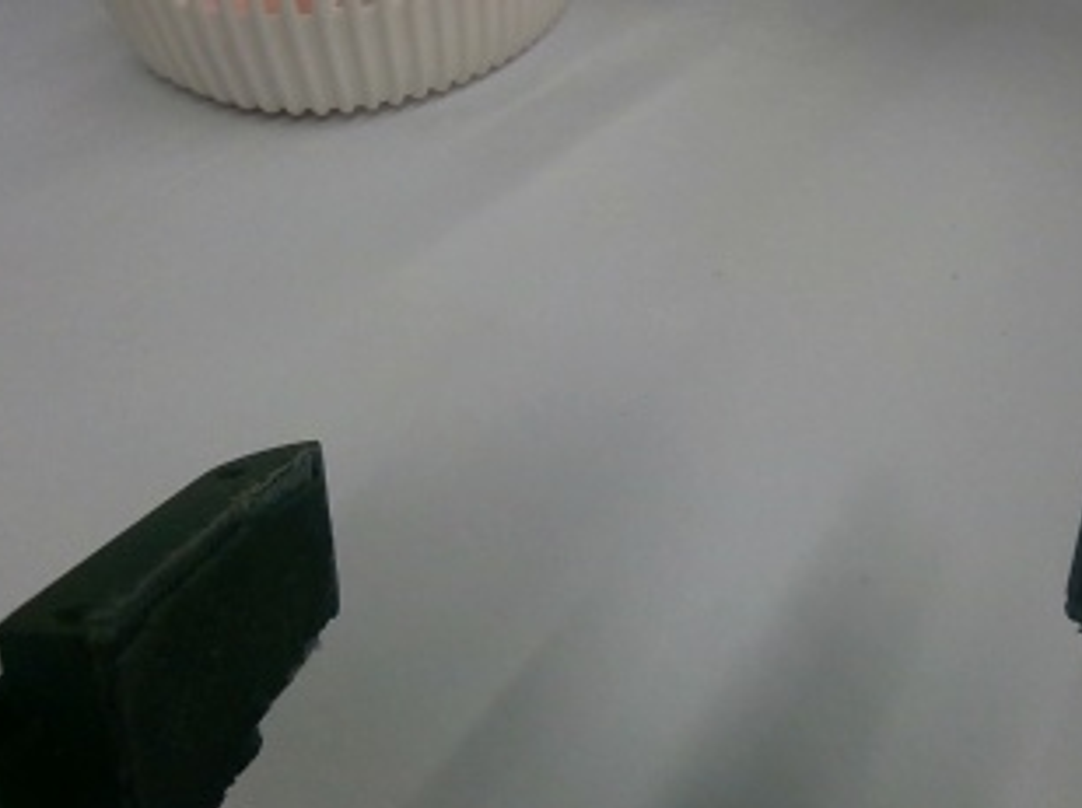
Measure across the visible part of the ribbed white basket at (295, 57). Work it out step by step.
Physical span ≈ 10.6 cm
Edge pixels: (141, 57), (509, 57)
Apparent span = 509 - 141 = 368 px
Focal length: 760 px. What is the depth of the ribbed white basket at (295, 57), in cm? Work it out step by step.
Distance = focal length · physical span / apparent span = 760 · 10.6 / 368 = 21.9 cm
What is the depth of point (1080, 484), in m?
0.161
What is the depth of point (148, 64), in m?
0.225
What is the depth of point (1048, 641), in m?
0.138
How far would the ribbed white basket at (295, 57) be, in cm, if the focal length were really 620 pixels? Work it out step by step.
Distance = focal length · physical span / apparent span = 620 · 10.6 / 368 = 17.9 cm
